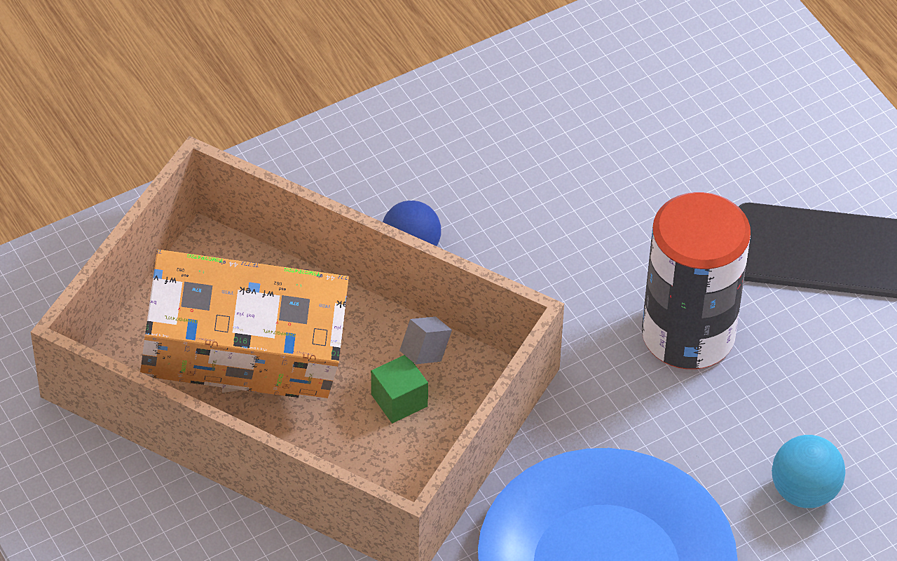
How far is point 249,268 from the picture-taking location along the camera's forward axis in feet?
6.686

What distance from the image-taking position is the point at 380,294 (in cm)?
217.6

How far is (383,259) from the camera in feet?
7.029

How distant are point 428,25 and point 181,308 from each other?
1242 mm

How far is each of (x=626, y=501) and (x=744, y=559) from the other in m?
0.088

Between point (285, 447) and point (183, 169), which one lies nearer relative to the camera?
point (285, 447)

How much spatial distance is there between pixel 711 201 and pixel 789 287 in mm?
141

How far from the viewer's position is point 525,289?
2.092 metres

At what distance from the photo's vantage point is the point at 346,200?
223.4cm

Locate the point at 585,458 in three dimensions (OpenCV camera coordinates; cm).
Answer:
(9.3, 12.1, 207.8)

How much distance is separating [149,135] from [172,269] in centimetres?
110.6

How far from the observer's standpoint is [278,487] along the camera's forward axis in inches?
80.38

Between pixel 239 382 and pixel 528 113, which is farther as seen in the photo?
pixel 528 113

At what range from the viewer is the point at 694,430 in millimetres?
2114

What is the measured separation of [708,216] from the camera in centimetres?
207.3

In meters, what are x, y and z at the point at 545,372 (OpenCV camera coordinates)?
(0.067, 0.063, 2.114)
